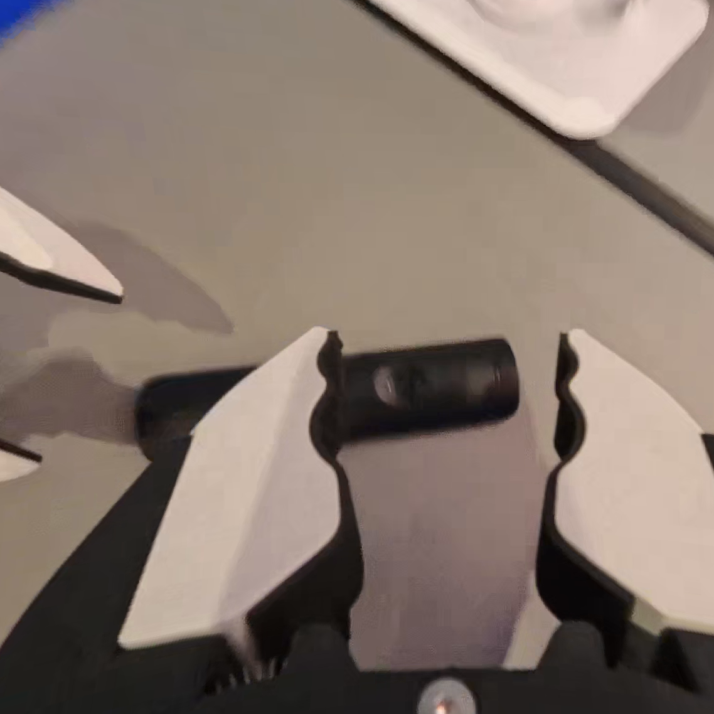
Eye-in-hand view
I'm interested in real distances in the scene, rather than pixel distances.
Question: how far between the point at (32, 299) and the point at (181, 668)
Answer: 28.1cm.

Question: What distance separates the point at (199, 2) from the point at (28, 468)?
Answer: 32.4cm.

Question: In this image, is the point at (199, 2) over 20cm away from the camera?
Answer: Yep.

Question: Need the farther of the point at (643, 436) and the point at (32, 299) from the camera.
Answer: The point at (32, 299).

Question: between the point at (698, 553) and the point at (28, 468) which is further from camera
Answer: The point at (28, 468).

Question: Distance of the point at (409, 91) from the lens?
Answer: 31.9cm.

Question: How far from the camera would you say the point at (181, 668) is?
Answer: 6.3cm.

